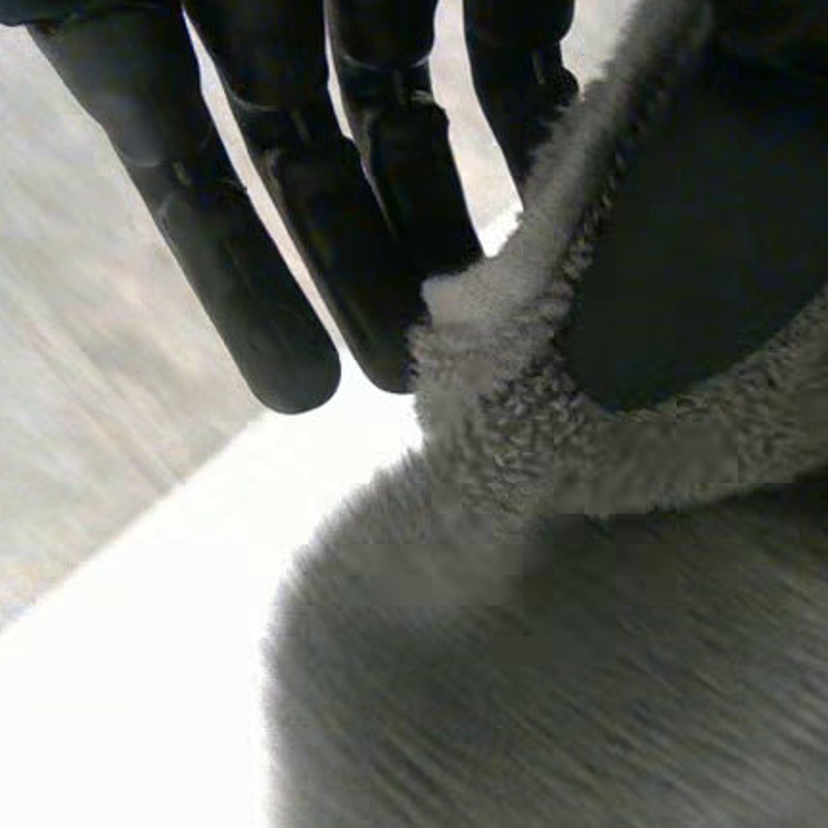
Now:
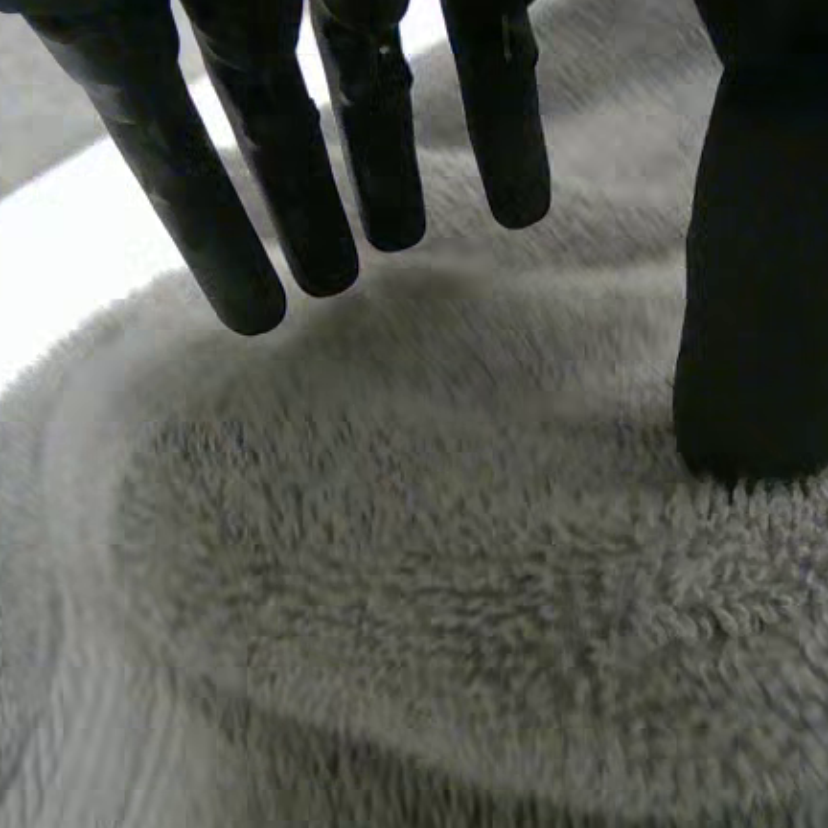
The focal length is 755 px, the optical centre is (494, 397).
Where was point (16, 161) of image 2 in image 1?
[235, 415]
